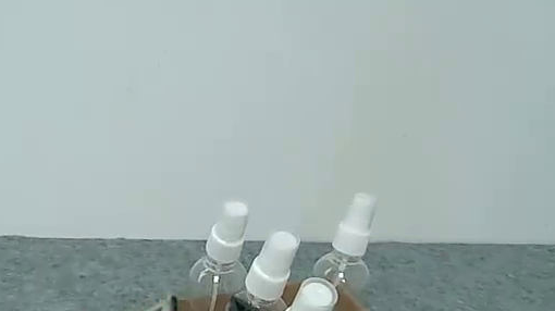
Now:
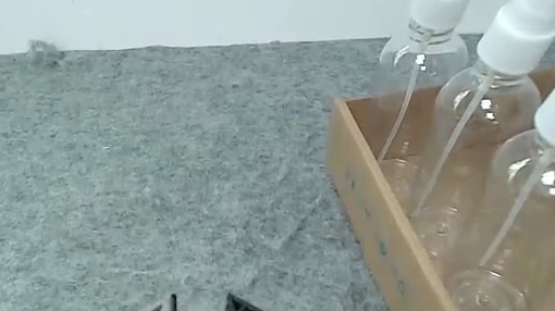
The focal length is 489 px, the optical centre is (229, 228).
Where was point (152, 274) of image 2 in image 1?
out of view
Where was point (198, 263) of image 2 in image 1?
out of view
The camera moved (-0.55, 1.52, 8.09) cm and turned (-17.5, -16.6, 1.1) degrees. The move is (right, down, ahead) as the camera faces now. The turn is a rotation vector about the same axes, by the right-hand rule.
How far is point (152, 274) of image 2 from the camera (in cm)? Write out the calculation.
Match in image 1: out of view, so can't triangulate
Depth ≈ 27.9 cm
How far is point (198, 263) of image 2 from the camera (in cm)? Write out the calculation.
Match in image 1: out of view, so can't triangulate
Depth ≈ 28.2 cm
